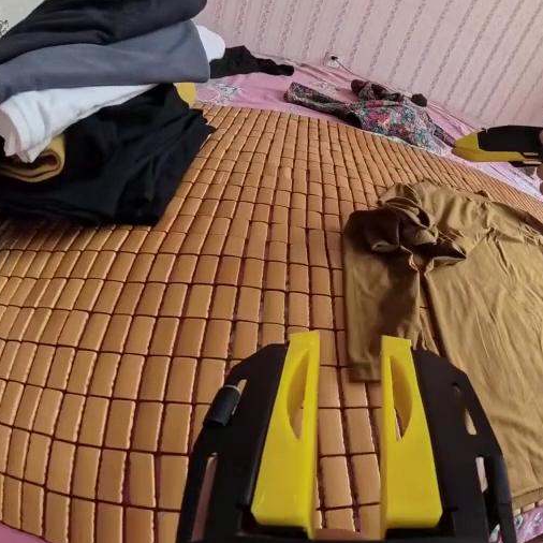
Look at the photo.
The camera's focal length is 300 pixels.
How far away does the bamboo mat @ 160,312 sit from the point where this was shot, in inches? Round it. Around 10 inches
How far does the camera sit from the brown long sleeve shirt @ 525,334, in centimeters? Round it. Around 28 centimeters
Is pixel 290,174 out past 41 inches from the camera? No
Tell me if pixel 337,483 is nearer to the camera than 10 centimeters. No
